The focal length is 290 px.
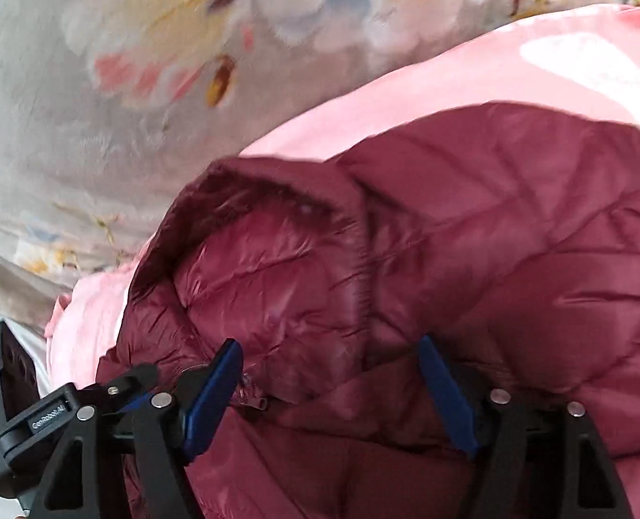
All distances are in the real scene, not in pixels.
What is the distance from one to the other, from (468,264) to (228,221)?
0.575 feet

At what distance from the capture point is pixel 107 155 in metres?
0.232

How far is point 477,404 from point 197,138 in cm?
30.2

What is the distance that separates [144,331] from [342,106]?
262 mm

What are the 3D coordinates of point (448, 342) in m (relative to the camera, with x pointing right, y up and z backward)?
(0.046, -0.030, -0.095)

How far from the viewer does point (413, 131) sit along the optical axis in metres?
0.134

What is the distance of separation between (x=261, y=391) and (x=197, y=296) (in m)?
0.115

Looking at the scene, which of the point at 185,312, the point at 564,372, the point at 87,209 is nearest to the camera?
the point at 564,372

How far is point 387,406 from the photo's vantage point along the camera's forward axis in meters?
0.100

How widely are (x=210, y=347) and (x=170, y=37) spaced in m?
0.238

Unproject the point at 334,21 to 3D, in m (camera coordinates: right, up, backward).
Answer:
(0.010, 0.193, -0.178)

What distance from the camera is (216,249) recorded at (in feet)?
0.714

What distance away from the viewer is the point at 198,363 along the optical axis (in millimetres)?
183

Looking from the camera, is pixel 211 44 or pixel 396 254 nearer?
pixel 396 254

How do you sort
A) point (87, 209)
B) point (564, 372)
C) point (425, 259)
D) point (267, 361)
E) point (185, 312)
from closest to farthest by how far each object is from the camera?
1. point (564, 372)
2. point (425, 259)
3. point (267, 361)
4. point (185, 312)
5. point (87, 209)

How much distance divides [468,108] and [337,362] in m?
0.140

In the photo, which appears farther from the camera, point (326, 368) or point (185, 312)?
point (185, 312)

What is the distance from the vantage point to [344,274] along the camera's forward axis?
0.375 ft

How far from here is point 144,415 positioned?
63 millimetres

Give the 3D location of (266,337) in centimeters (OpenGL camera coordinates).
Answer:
(-3.1, -4.5, -16.2)

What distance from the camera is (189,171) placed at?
298 mm

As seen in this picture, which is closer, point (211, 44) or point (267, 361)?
point (267, 361)

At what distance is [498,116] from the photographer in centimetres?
10.9
